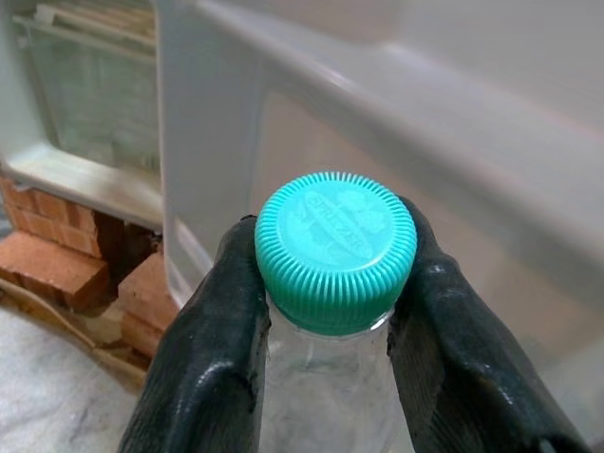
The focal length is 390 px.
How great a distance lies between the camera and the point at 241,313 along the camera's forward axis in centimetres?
6.3

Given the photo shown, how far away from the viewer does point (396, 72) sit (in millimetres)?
203

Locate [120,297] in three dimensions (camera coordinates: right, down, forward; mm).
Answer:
(-284, 111, 597)

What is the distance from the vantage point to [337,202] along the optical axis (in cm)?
7.9

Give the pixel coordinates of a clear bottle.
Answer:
(325, 387)

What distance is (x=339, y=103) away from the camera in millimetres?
190

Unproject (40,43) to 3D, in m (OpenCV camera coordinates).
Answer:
(-0.396, -0.278, 0.575)

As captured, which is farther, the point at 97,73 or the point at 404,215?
the point at 97,73

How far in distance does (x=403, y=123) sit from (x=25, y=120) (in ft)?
2.329

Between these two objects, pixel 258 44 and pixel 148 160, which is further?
pixel 148 160

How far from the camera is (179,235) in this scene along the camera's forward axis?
0.403m

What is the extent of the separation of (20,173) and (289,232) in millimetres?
760

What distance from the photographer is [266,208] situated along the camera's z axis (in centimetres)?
7.9

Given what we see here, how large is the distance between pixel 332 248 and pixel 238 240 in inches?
0.80

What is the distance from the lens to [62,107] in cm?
64.5

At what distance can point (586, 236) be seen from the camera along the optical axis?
0.429ft

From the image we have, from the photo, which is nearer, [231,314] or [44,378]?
[231,314]

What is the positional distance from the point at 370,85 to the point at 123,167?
0.618 meters
